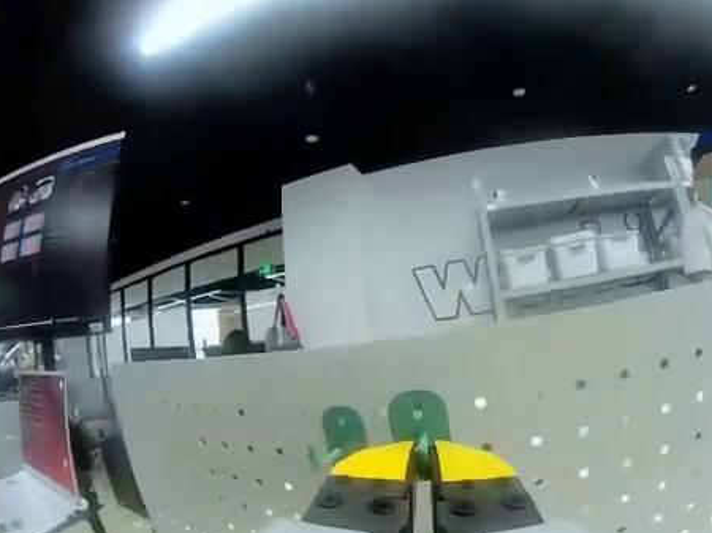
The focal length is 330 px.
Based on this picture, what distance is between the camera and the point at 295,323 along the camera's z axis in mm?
2858

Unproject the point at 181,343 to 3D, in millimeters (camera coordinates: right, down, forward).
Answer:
(-2613, 1066, 4348)

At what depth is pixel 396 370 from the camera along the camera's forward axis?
167 mm

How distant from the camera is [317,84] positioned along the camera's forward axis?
2.088 metres

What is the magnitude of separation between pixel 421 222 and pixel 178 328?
383.7 centimetres

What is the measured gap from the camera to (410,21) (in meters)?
1.592

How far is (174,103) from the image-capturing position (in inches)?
78.25

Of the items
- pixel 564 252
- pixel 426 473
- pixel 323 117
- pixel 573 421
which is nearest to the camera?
pixel 426 473

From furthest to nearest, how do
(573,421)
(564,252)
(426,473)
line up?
(564,252)
(573,421)
(426,473)

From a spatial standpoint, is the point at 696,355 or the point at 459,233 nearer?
the point at 696,355

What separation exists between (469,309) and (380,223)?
1045 mm

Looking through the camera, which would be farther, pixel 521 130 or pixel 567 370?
pixel 521 130

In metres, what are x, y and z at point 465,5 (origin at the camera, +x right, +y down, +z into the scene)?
(0.542, -1.548, 1.439)

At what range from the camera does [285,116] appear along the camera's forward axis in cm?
236.3

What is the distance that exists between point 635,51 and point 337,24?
2.081 meters

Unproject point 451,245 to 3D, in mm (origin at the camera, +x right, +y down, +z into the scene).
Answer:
(767, -170, 2617)

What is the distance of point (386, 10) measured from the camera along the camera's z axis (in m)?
1.521

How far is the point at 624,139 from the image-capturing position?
7.057 ft

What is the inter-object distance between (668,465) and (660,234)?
9.753 feet

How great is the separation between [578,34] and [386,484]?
2521mm

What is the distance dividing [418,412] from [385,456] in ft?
0.131

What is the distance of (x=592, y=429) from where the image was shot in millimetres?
122

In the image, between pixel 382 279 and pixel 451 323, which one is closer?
pixel 451 323
